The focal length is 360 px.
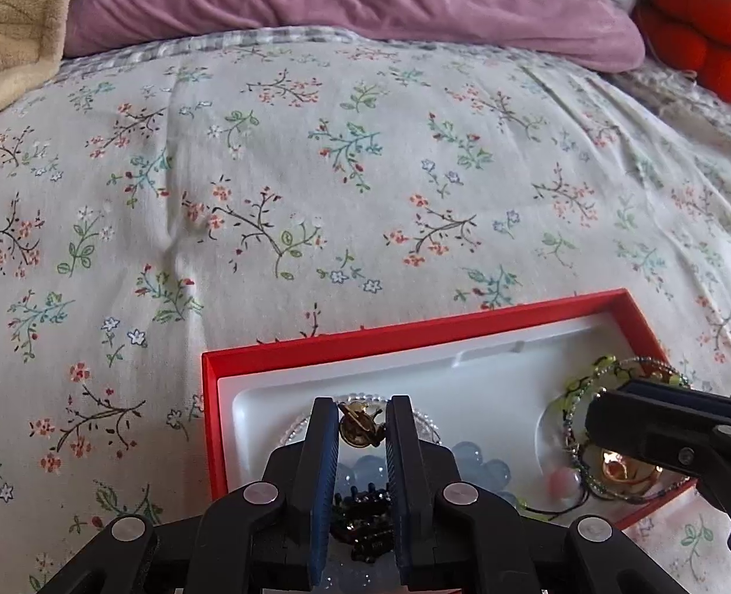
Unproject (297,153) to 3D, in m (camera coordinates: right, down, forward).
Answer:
(-0.042, -0.089, 0.252)

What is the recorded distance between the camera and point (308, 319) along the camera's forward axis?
20.8cm

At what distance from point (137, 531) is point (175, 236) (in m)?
0.190

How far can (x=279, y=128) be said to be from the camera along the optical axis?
0.255m

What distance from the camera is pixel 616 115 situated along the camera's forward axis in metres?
0.341

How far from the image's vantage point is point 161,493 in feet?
0.482

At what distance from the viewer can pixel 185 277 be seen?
21.2 cm

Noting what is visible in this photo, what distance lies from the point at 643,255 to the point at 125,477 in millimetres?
336

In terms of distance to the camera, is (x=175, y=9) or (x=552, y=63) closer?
(x=175, y=9)

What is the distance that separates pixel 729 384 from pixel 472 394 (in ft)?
0.660

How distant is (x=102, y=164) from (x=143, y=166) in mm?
33

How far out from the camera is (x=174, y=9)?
36.0 centimetres

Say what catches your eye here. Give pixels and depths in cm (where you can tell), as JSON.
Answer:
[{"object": "white tray insert", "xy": [273, 397], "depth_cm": 14.4}, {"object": "floral bedspread", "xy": [308, 181], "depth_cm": 24.9}, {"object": "red box", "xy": [212, 426], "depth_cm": 12.1}, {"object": "orange cushion", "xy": [720, 35]}, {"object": "gold pendant", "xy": [615, 467], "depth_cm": 13.2}]

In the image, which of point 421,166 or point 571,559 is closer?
point 571,559

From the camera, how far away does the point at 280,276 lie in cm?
22.2

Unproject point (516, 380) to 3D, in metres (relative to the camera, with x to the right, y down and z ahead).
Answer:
(0.060, 0.034, 0.162)

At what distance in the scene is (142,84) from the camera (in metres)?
0.273

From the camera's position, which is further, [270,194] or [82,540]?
[270,194]
